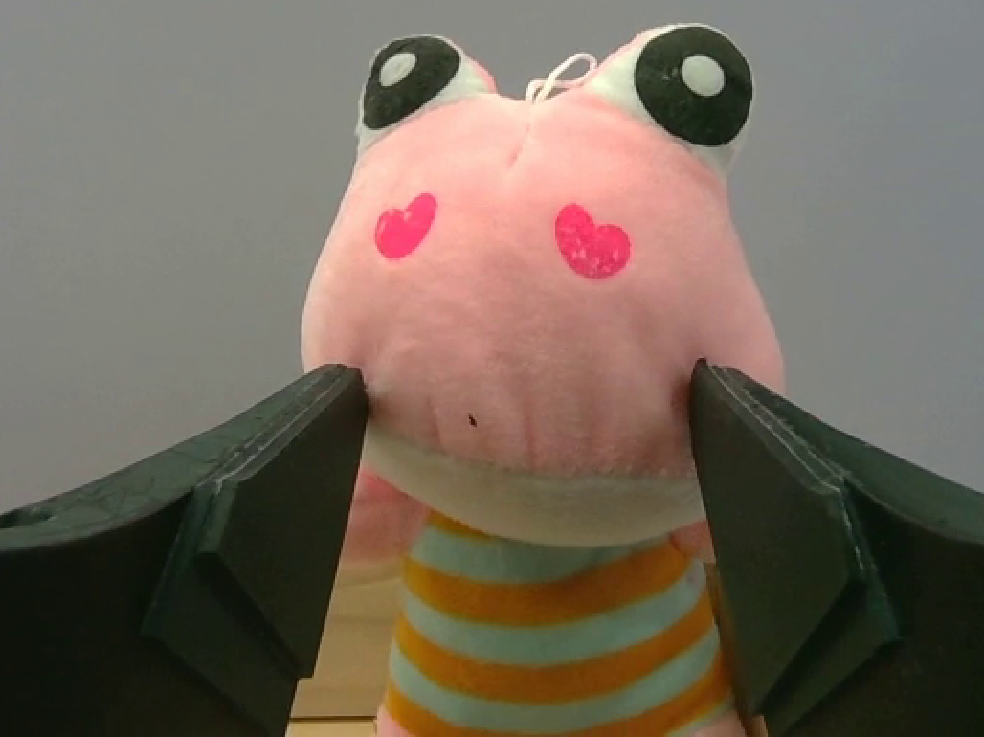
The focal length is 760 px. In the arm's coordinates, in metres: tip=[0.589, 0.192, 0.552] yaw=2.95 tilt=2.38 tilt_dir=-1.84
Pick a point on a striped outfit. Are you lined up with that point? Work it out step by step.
Striped outfit: pixel (519, 636)
Going straight down, the gripper lands at: (511, 369)
Error right in the image ≈ -0.003 m
Error up in the image ≈ 0.017 m, ignoring height (the point only appears below the landing spot because of the viewpoint)
Image right, in the arm's axes = (cos(yaw), sin(yaw)) = (cos(2.95), sin(2.95)) = (-0.982, 0.190)
Image up, in the arm's axes = (-sin(yaw), cos(yaw)) = (-0.190, -0.982)
Move = error right * image right + error up * image up = -0.003 * (-0.982, 0.190) + 0.017 * (-0.190, -0.982) = (0.000, -0.017) m
Target = tip + move = (0.589, 0.192) + (0.000, -0.017) = (0.589, 0.175) m
Length of the move = sqrt(0.000^2 + (-0.017)^2) = 0.017 m
Lined up (within 0.02 m)? 0.017 < 0.02, so yes
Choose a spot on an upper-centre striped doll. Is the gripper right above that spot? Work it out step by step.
Upper-centre striped doll: pixel (533, 272)
Going straight down, the gripper lands at: (511, 369)
Error right in the image ≈ 0.006 m
Error up in the image ≈ -0.013 m, ignoring height (the point only appears above the landing spot because of the viewpoint)
Image right, in the arm's axes = (cos(yaw), sin(yaw)) = (cos(2.95), sin(2.95)) = (-0.982, 0.190)
Image up, in the arm's axes = (-sin(yaw), cos(yaw)) = (-0.190, -0.982)
Move = error right * image right + error up * image up = 0.006 * (-0.982, 0.190) + (-0.013) * (-0.190, -0.982) = (-0.003, 0.014) m
Target = tip + move = (0.589, 0.192) + (-0.003, 0.014) = (0.586, 0.206) m
Length of the move = sqrt((-0.003)^2 + 0.014^2) = 0.014 m
Lined up (within 0.02 m)? 0.014 < 0.02, so yes
